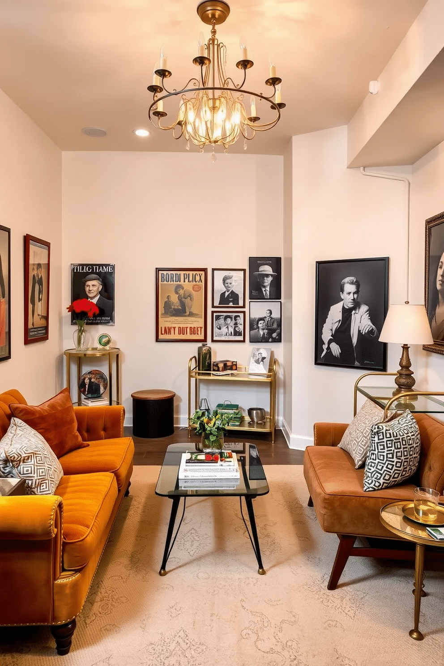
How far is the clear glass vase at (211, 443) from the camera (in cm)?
303.5
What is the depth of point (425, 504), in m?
2.109
